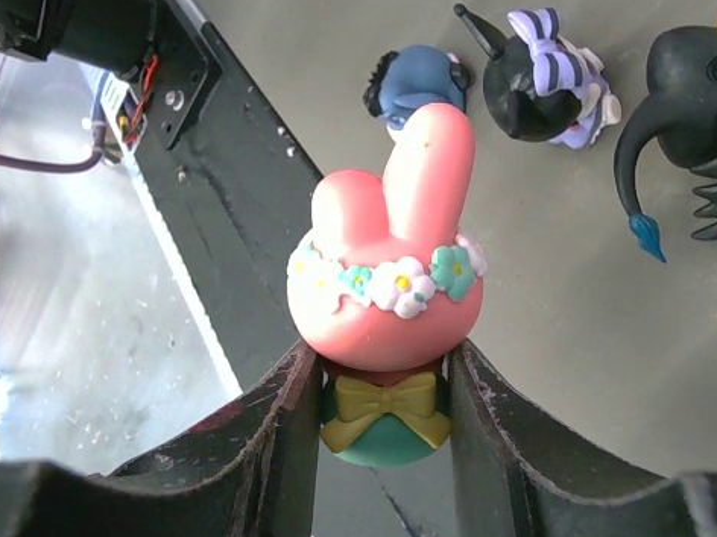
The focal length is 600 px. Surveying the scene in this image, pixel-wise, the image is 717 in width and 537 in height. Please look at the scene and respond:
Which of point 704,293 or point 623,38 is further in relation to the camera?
point 623,38

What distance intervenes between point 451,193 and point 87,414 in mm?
438

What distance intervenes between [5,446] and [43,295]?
15.7 cm

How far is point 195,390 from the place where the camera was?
1.212ft

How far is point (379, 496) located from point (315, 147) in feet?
0.577

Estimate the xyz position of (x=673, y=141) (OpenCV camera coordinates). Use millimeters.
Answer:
(89, -36, 160)

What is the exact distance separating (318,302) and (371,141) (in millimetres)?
182

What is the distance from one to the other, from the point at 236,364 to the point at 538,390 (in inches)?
7.27

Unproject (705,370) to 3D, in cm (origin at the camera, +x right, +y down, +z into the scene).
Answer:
(10.8, 3.2, 17.7)

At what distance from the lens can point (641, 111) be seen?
6.30 inches

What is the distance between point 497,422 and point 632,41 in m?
0.169

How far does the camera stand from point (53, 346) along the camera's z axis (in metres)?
0.531

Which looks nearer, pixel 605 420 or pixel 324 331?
pixel 324 331

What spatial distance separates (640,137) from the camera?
0.158 m

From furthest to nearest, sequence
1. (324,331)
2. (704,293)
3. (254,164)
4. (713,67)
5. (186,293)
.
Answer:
(186,293)
(254,164)
(704,293)
(713,67)
(324,331)

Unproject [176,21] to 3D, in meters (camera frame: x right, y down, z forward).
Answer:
(-0.123, -0.168, 0.414)

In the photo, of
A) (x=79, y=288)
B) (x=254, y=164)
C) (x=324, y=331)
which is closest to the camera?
(x=324, y=331)

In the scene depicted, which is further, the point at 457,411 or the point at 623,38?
the point at 623,38

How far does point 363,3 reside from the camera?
0.299m

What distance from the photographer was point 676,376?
182 millimetres

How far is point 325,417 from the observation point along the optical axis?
5.29 inches

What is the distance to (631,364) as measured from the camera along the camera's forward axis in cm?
19.3

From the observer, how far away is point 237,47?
0.377 m
